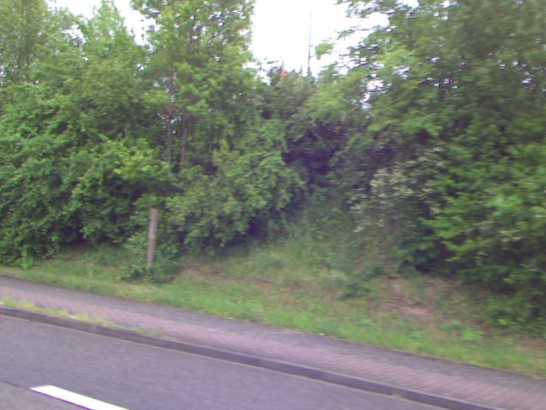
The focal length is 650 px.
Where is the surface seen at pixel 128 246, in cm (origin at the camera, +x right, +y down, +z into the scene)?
(-395, 111, 1779)

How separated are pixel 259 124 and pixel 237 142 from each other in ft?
2.47

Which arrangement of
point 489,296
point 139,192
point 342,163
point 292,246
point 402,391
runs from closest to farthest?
point 402,391
point 489,296
point 292,246
point 342,163
point 139,192

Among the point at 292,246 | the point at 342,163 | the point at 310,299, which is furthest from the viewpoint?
the point at 342,163

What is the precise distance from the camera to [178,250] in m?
17.2

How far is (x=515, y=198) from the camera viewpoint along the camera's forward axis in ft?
37.7

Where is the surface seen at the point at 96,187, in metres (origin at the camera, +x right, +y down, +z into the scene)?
(-4.98, -0.44, 18.54)

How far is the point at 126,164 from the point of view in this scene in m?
16.4

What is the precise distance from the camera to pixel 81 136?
1845cm

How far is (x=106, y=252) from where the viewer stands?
18.0 m

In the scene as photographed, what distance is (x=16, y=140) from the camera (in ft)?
57.6

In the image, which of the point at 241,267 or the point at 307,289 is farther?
the point at 241,267

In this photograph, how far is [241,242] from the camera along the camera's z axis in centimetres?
1677

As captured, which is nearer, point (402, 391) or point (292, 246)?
point (402, 391)

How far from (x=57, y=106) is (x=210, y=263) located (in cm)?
575

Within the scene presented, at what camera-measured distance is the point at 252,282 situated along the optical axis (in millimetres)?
15256

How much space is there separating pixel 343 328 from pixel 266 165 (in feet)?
17.2

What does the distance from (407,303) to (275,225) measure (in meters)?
4.04

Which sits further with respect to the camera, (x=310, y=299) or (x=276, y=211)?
(x=276, y=211)

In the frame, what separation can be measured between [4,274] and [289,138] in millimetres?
13656

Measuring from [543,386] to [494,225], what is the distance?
3747 mm

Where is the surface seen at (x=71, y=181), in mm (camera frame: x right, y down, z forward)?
(-5253, -585, 17084)

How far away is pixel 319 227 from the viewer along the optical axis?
53.9 feet
